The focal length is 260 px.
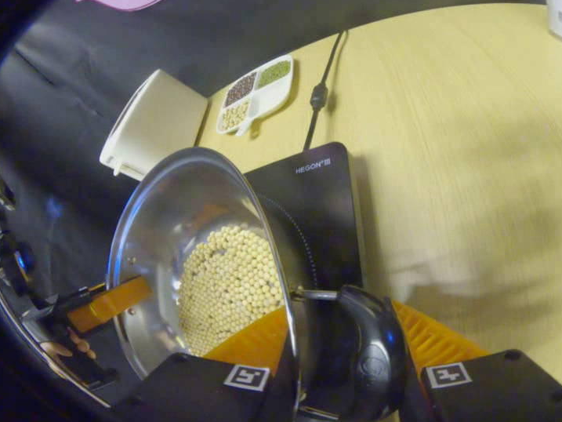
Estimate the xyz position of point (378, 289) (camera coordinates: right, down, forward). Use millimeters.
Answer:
(84, 81, 202)

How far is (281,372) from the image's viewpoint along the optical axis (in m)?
0.079

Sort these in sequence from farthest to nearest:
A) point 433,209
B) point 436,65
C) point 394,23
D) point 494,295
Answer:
1. point 394,23
2. point 436,65
3. point 433,209
4. point 494,295

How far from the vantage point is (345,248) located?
0.181 metres

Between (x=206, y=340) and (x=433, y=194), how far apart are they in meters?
0.297

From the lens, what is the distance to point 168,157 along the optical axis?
22.9cm

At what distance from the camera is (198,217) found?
0.275 metres

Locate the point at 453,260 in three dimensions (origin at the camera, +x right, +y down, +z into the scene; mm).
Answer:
(138, 50, 167)

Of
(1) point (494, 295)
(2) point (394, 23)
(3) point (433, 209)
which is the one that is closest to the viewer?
(1) point (494, 295)

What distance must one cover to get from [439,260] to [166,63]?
618 millimetres

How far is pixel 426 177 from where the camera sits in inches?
7.83

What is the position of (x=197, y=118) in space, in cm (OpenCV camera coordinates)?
(-18.6, -21.1, 47.4)

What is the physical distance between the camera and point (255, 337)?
0.106m

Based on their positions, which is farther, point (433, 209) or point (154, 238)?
point (154, 238)

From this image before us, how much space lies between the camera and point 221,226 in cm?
27.0

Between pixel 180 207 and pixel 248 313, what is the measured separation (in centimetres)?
14.6

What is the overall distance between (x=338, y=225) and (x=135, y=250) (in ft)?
0.834

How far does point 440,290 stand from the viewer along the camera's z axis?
6.59 inches

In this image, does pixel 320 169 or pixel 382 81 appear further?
pixel 382 81

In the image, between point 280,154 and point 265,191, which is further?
point 280,154

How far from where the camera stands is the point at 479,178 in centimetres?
16.6

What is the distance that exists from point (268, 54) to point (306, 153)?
0.343m
